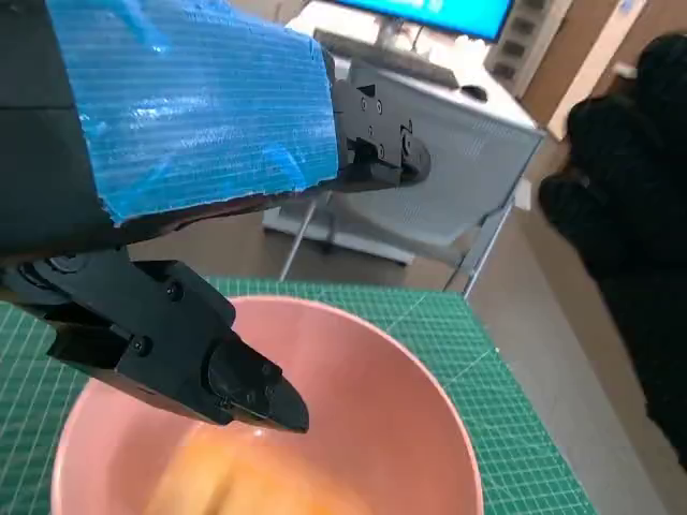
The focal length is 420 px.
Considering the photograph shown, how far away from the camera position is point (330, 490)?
27.5cm

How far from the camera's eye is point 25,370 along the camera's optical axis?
29.6 centimetres

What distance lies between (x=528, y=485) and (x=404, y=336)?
0.17 m

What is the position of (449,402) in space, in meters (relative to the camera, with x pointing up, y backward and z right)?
(-0.087, -0.255, 0.065)

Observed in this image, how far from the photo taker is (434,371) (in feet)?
1.33

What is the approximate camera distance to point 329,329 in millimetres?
288

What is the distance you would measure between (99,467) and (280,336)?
12.4cm

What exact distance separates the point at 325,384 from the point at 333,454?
4.6 cm

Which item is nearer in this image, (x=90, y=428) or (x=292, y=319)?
(x=90, y=428)

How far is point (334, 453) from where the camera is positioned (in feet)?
0.94

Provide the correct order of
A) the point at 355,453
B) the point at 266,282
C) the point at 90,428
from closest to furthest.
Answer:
the point at 90,428, the point at 355,453, the point at 266,282

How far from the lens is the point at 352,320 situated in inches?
11.27

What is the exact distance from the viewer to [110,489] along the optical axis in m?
0.20

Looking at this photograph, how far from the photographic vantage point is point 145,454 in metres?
0.23

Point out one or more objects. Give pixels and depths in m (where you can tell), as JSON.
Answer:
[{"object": "bread", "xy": [246, 482]}, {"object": "bowl", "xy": [365, 365], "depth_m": 0.289}]

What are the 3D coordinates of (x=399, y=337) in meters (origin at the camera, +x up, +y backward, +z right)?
(-0.079, -0.431, 0.059)

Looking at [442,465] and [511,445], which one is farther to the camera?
[511,445]

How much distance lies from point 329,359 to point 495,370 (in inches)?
8.62
